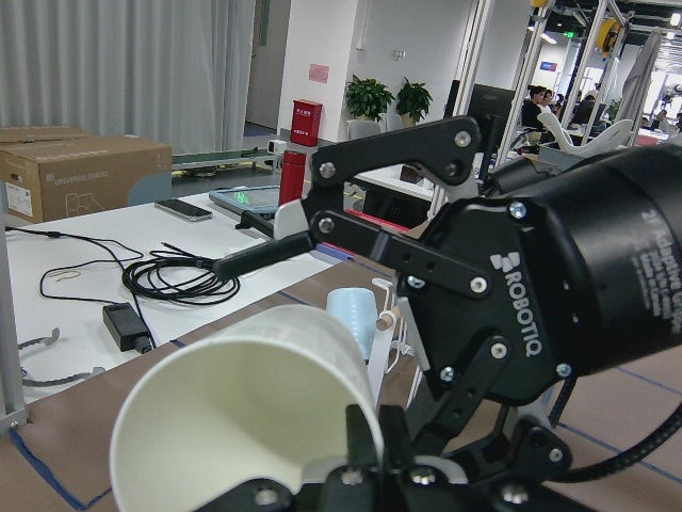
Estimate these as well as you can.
I need to know which is nearer the camera, the surface at (252, 497) or the surface at (271, 369). the surface at (252, 497)
Does the surface at (617, 285) appear closer to the camera than the surface at (246, 395) in this picture? Answer yes or no. yes
Please tell me the depth of the surface at (523, 368) as seen from the camera. 7.1 in
Distance from camera to the surface at (308, 470): does it exceed 6 in? Answer yes or no. yes
Give me the range from the camera to the surface at (232, 321). 30.9 in
